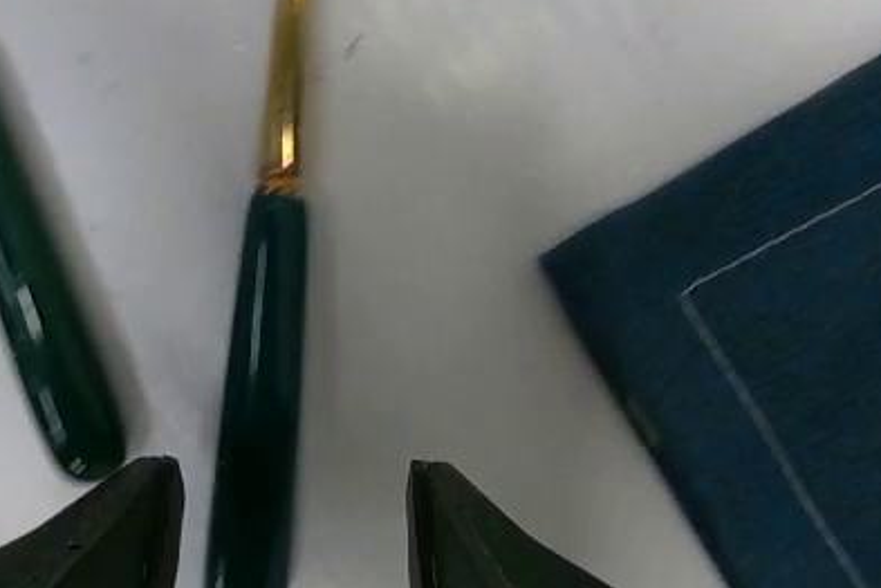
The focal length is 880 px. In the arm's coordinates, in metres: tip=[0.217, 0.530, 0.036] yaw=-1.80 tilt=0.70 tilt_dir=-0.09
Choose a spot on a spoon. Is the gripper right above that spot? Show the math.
Spoon: pixel (252, 503)
Spot straight below the gripper: (296, 470)
Error right in the image ≈ -0.007 m
Error up in the image ≈ -0.006 m
Image right, in the arm's axes = (cos(yaw), sin(yaw)) = (cos(-1.80), sin(-1.80)) = (-0.227, -0.974)
Image up, in the arm's axes = (-sin(yaw), cos(yaw)) = (0.974, -0.227)
Move = error right × image right + error up × image up = -0.007 × (-0.227, -0.974) + (-0.006) × (0.974, -0.227) = (-0.004, 0.008) m
Goal = tip + move = (0.217, 0.530) + (-0.004, 0.008) = (0.213, 0.538) m
Length of the move = √((-0.004)² + 0.008²) = 0.009 m
Lined up (within 0.02 m)? 0.009 < 0.02, so yes
